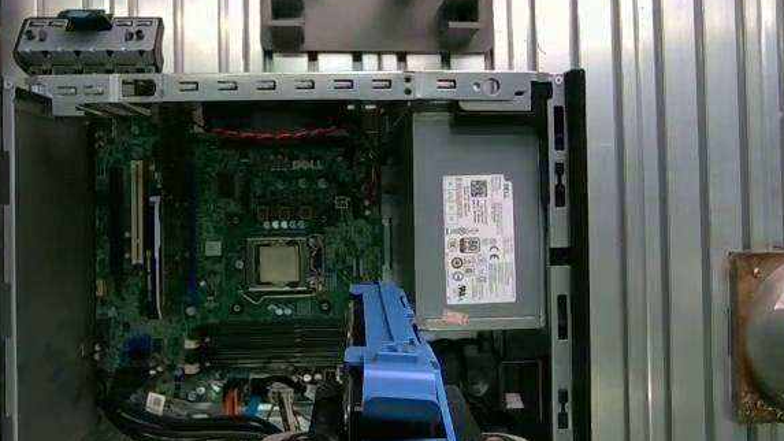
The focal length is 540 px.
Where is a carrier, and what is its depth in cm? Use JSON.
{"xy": [394, 396], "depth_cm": 11.7}
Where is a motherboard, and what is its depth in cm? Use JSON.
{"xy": [257, 251], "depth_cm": 45.5}
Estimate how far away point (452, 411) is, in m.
0.128
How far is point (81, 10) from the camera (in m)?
0.337
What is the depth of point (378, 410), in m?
0.118
